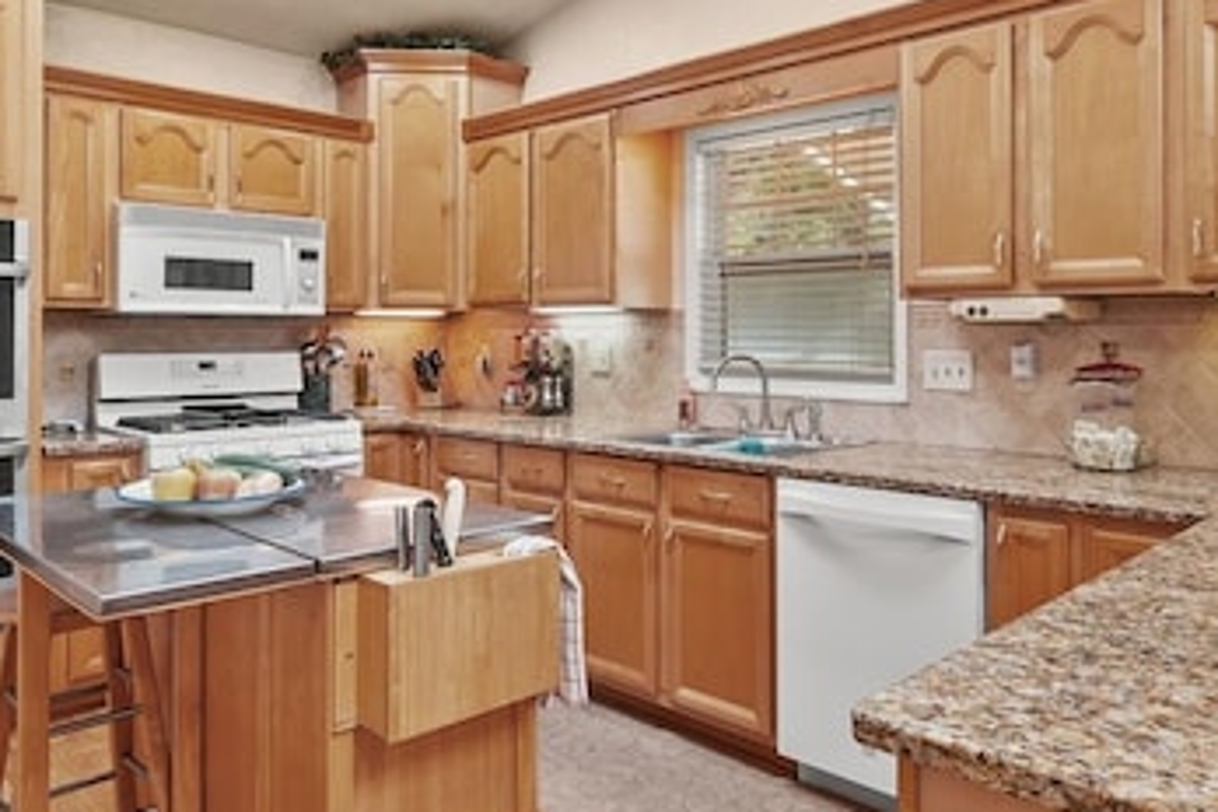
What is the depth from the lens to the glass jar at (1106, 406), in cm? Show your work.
Edge pixels: (1104, 340), (1109, 472)
Physical span across the view ≈ 36.0 cm
Span in the image = √((1109 − 1104)² + (472 − 340)²) = 132 px
Focal length ≈ 1000 px
Distance = focal length × physical span / span in the image = 1000 × 36.0 / 132 = 272.7 cm
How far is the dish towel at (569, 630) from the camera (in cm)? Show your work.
Edge pixels: (526, 534), (586, 703)
Physical span across the view ≈ 36.7 cm
Span in the image = √((586 − 526)² + (703 − 534)²) = 179 px
Distance = focal length × physical span / span in the image = 1000 × 36.7 / 179 = 205.0 cm
